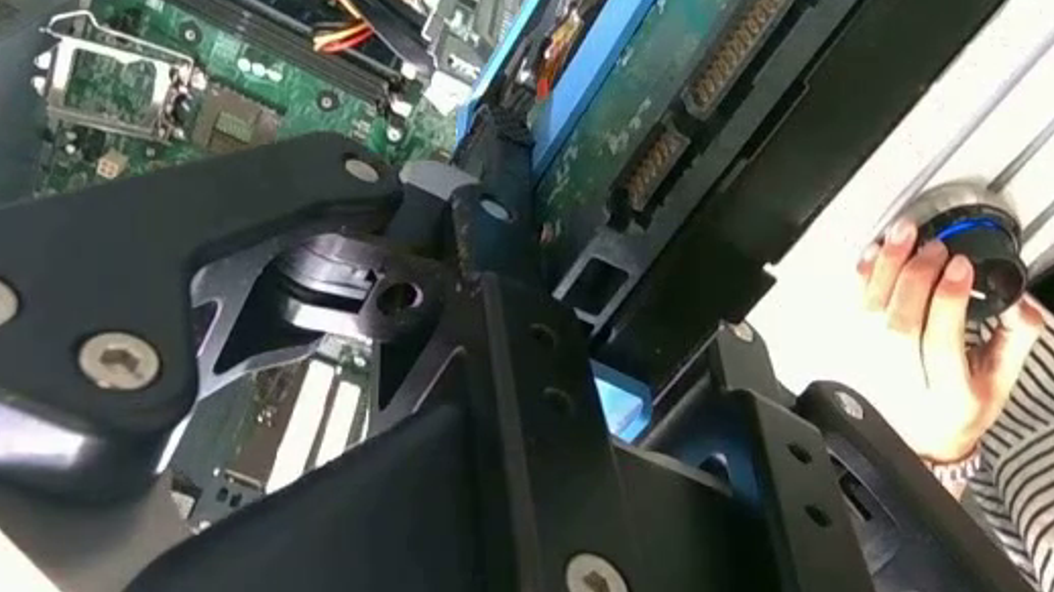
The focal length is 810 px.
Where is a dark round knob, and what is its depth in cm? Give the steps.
Pixel: (979, 232)
Opposite edges: (952, 208), (1014, 301)
Apparent span = √((1014 − 952)² + (301 − 208)²) = 112 px
Real span ≈ 6.0 cm
Depth = focal length × real span ÷ apparent span = 810 × 6.0 ÷ 112 = 43.4 cm
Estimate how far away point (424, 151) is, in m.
0.438
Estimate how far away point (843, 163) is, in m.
0.114
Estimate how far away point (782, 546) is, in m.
0.077
